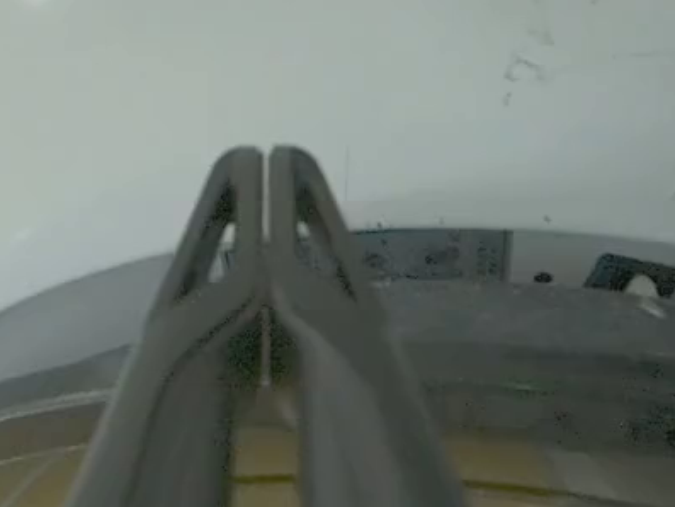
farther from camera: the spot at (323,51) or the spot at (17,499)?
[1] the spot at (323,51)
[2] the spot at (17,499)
2
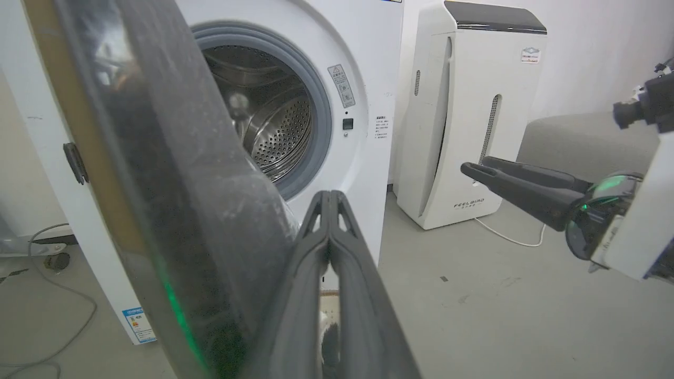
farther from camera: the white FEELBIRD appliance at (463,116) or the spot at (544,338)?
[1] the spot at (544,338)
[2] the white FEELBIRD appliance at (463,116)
2
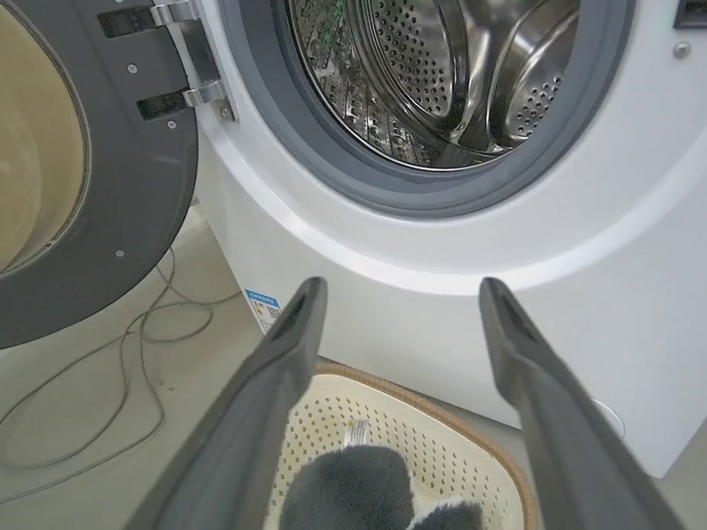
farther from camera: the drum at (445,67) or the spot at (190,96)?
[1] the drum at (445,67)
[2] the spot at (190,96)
1
